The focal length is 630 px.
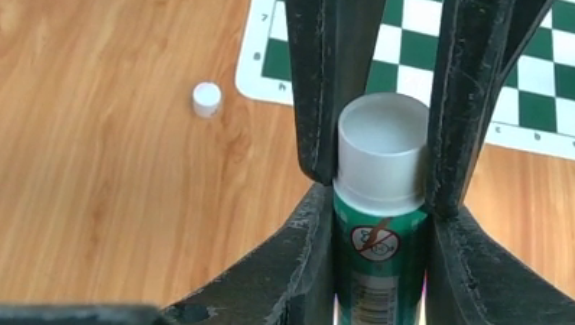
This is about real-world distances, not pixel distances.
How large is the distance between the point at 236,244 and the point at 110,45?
0.594 ft

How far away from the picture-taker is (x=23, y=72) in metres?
0.48

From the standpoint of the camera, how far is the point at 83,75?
1.590 ft

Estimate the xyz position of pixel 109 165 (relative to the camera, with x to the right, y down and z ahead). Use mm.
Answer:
(-122, 1, 464)

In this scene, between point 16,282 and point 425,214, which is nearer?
point 425,214

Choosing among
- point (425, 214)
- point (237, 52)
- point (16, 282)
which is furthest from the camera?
point (237, 52)

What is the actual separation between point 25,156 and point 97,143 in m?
0.05

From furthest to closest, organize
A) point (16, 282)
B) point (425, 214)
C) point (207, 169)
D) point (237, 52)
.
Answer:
point (237, 52)
point (207, 169)
point (16, 282)
point (425, 214)

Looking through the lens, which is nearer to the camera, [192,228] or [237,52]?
[192,228]

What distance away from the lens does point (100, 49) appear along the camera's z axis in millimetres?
494

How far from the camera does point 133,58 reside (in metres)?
0.49

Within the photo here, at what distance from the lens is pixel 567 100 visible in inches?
21.05

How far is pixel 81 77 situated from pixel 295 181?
0.571ft

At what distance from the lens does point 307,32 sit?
101 millimetres

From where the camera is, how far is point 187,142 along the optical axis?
47.8 cm

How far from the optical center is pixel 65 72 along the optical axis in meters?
0.48

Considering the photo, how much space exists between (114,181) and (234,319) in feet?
1.32

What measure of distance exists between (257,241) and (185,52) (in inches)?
6.30

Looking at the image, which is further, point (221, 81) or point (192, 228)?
point (221, 81)

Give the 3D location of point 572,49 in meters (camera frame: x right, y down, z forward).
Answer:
(0.271, -0.107, 0.556)

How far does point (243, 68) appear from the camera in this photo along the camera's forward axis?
0.50m

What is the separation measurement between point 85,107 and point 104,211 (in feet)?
0.26

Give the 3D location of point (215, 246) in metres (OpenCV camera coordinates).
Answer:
(-0.048, 0.058, 0.454)
